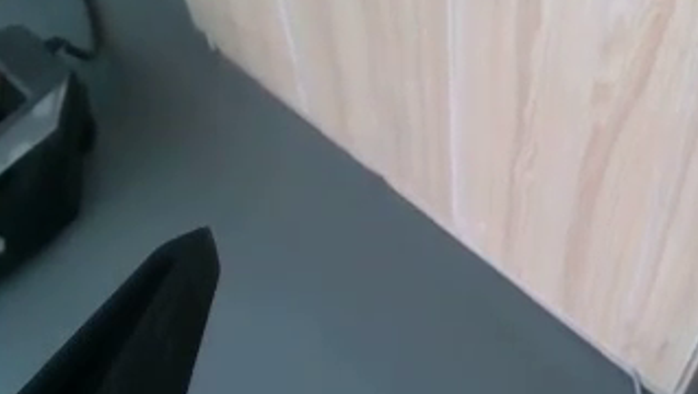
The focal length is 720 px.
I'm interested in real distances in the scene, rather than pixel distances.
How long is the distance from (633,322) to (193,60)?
125.8 cm

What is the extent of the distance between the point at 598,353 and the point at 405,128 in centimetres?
49.5

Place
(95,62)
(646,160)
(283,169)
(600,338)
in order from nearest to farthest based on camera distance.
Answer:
1. (646,160)
2. (600,338)
3. (283,169)
4. (95,62)

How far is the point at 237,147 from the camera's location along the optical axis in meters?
1.582

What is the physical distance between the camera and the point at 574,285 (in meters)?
1.016

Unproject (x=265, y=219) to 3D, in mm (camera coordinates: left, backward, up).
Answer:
(160, -1431, -49)

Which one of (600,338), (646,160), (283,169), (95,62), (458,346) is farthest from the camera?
(95,62)

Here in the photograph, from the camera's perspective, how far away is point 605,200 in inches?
33.94

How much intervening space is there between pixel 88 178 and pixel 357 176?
22.13 inches

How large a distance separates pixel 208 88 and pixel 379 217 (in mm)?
575

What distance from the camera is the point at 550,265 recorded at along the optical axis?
1.040m

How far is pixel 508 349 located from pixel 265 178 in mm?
625

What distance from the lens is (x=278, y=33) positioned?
1.355m

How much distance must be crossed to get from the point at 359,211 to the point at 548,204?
52.4cm

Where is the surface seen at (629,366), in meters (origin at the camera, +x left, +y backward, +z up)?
(-0.422, -1.015, -0.255)

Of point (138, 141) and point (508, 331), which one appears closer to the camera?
point (508, 331)

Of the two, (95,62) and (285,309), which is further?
(95,62)

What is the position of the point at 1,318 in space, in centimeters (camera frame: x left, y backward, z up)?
(61.8, -132.4, -22.1)

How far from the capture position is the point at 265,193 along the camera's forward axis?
4.851ft

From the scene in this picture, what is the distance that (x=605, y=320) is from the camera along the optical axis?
1.002 m

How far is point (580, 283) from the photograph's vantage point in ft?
3.271

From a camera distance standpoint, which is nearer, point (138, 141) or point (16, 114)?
point (16, 114)

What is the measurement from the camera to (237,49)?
61.59 inches
